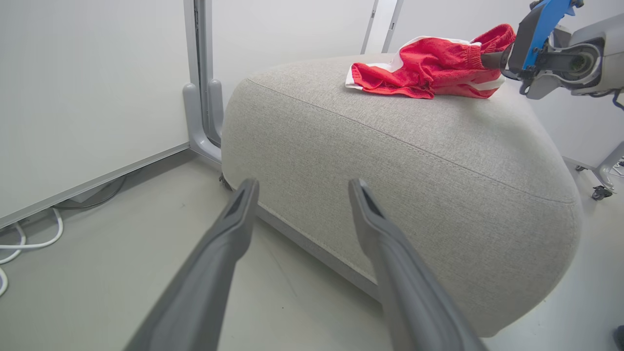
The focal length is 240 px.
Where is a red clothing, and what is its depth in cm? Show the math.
Pixel: (434, 67)
Edge pixels: (426, 36), (435, 94)
Size in pixels = sqrt((435 - 426)^2 + (94 - 36)^2) = 59 px
True size: about 8.6 cm
Depth = focal length * true size / size in pixels = 240 * 8.6 / 59 = 35.0 cm
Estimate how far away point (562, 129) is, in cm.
106.7
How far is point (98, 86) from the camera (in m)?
0.429
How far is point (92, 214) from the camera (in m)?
0.506
